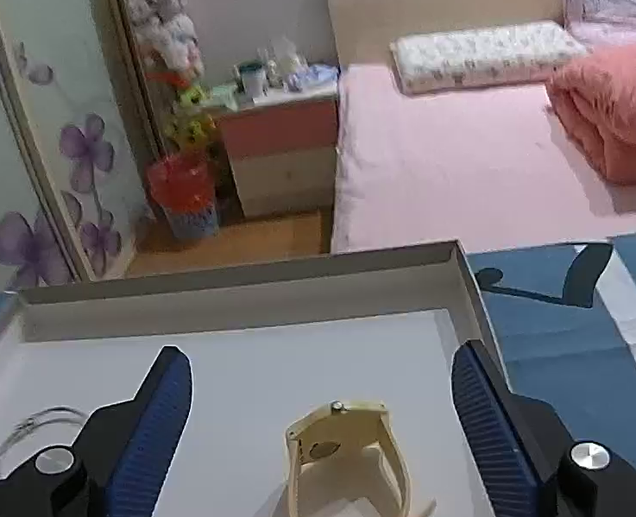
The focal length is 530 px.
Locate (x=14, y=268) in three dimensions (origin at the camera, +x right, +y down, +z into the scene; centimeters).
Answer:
(-86.3, 4.3, 134.3)

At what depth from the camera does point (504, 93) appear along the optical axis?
4.946 feet

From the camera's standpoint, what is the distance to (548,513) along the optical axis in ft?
0.226

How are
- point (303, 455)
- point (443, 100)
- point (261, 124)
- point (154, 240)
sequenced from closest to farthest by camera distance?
point (303, 455) → point (443, 100) → point (261, 124) → point (154, 240)

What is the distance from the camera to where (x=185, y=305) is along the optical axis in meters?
0.348

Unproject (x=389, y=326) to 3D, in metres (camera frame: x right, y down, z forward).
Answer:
(0.043, 0.041, 0.317)

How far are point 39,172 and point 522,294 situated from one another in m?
1.530

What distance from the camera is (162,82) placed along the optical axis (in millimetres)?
1997

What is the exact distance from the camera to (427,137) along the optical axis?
133.1 cm

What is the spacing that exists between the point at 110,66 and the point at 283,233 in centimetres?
96.7

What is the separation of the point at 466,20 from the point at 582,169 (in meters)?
1.068

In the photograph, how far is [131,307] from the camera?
35.4 centimetres

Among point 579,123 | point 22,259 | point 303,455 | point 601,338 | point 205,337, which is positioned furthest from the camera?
point 22,259

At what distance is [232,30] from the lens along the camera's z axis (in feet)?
6.615

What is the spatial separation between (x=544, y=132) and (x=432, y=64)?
51.1cm

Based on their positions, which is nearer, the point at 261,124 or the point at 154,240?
the point at 261,124

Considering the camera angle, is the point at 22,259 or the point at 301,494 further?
the point at 22,259

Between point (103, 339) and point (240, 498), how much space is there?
175mm

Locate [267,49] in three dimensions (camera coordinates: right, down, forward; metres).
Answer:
(-0.206, -0.847, 2.049)

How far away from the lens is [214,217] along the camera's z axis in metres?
2.029

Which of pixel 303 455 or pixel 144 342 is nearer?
pixel 303 455

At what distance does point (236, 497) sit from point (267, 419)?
1.97 inches

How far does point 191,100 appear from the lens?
6.508ft
